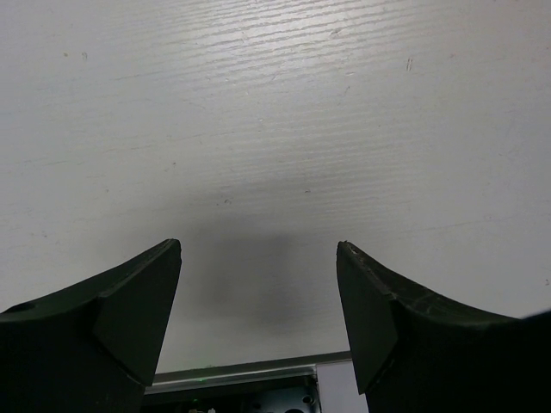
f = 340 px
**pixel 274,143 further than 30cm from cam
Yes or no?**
No

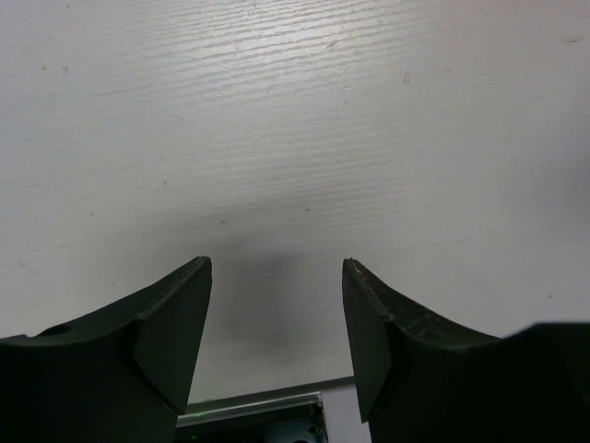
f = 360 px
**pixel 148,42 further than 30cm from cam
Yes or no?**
No

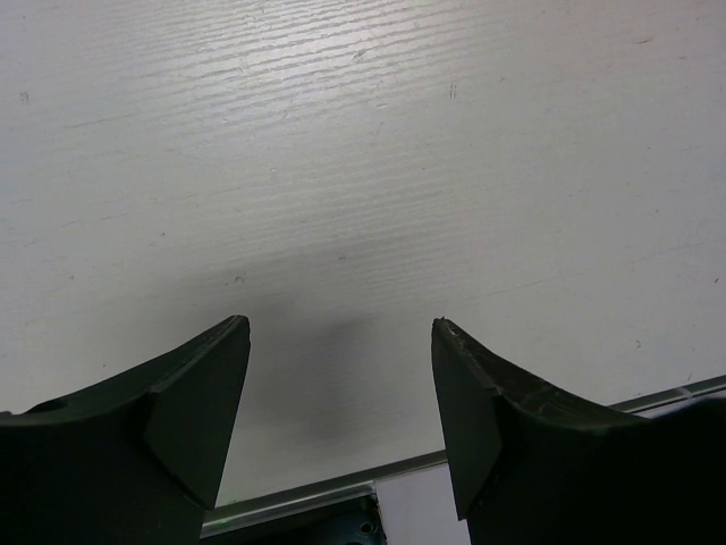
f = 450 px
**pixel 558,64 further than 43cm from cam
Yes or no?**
No

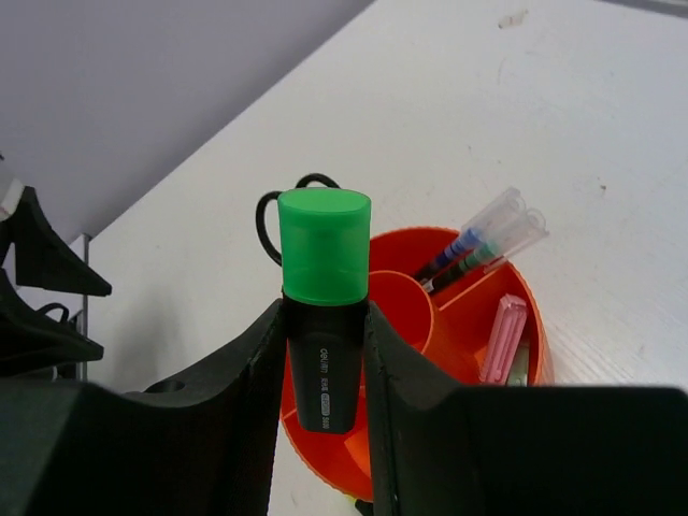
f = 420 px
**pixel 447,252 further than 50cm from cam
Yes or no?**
No

